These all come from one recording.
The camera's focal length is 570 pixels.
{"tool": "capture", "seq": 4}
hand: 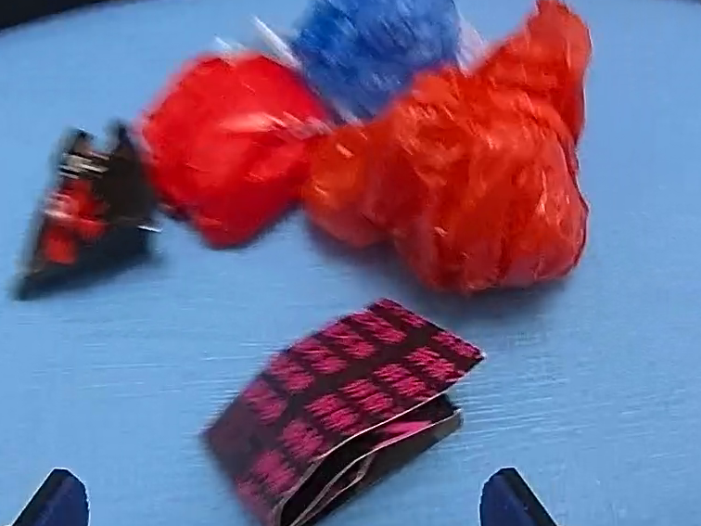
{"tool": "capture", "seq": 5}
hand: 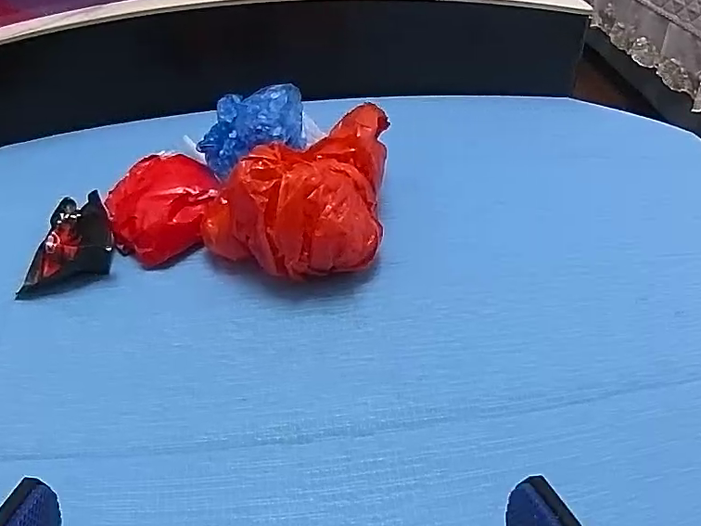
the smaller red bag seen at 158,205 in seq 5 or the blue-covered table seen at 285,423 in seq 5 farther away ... The smaller red bag
